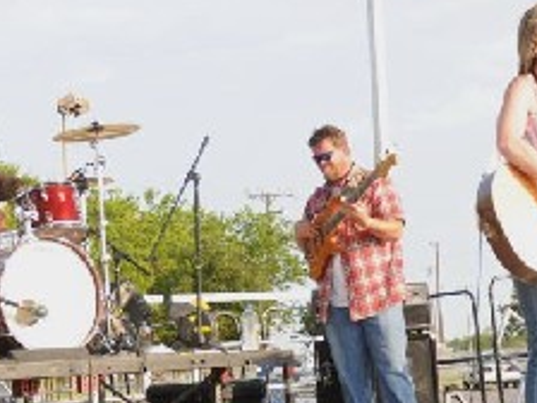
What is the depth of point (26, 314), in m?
7.379
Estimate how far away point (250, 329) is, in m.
8.629
